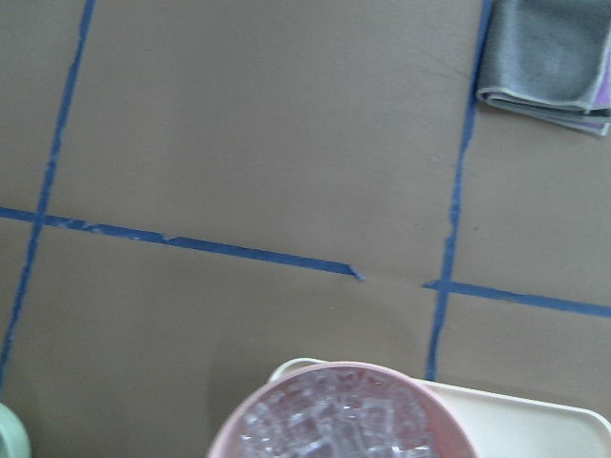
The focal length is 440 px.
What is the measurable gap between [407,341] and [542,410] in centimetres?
13.3

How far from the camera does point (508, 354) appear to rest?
0.405 meters

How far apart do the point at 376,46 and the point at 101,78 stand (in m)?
0.281

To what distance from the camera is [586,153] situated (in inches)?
16.63

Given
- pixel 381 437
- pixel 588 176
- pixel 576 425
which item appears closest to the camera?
pixel 381 437

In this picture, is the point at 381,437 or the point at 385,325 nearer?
the point at 381,437

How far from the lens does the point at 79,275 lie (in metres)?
0.428

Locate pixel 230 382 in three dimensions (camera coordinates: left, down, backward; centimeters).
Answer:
(7.1, 14.4, -41.2)

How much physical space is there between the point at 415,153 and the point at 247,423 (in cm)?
28.4

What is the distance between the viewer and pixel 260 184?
17.00 inches

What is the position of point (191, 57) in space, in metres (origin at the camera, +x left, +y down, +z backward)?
(0.117, -0.173, -0.449)

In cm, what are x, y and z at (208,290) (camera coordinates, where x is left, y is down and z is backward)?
(9.4, 6.0, -42.2)

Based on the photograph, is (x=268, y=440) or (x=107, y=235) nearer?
(x=268, y=440)

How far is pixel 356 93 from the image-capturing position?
1.436 ft

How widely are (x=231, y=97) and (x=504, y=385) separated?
14.84 inches

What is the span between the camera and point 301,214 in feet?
1.401

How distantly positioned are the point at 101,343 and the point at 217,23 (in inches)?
13.33

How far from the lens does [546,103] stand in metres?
0.414

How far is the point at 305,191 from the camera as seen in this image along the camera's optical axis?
0.429m

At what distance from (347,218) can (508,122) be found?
18.2 cm

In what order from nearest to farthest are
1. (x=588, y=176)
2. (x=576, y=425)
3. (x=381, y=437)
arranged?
(x=381, y=437) < (x=576, y=425) < (x=588, y=176)

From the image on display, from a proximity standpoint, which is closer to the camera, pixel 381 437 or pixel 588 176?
pixel 381 437

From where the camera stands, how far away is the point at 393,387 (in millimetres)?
345
